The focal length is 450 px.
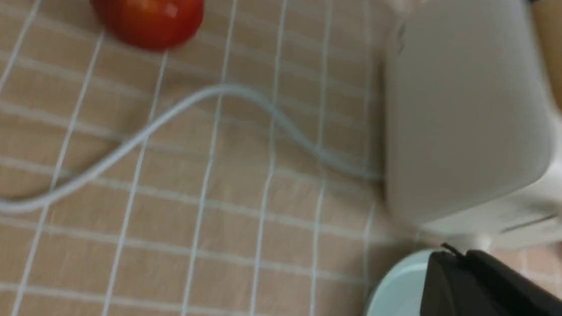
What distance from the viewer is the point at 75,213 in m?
0.282

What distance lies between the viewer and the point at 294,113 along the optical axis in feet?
1.368

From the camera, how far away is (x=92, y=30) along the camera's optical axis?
342 millimetres

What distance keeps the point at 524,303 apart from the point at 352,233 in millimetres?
307

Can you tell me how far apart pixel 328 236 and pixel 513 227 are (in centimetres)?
14.5

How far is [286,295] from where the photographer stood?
33.9 centimetres

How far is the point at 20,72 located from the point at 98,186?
9.1 centimetres

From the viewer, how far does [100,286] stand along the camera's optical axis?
0.274 metres

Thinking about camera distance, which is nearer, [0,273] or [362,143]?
[0,273]

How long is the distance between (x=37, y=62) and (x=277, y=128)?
0.188 meters

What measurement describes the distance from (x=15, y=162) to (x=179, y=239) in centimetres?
11.1

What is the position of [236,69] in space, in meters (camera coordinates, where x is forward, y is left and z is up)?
(0.404, 0.039, 0.078)

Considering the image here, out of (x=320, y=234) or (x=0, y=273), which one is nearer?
(x=0, y=273)

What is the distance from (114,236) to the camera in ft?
0.950

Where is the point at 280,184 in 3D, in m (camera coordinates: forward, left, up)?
(0.377, 0.000, -0.022)

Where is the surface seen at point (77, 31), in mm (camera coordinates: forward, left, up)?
(336, 148, 92)

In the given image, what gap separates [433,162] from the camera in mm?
338

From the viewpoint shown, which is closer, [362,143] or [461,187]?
[461,187]

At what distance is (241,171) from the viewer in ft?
1.190

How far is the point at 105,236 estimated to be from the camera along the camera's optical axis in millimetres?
286

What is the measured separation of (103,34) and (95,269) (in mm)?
176
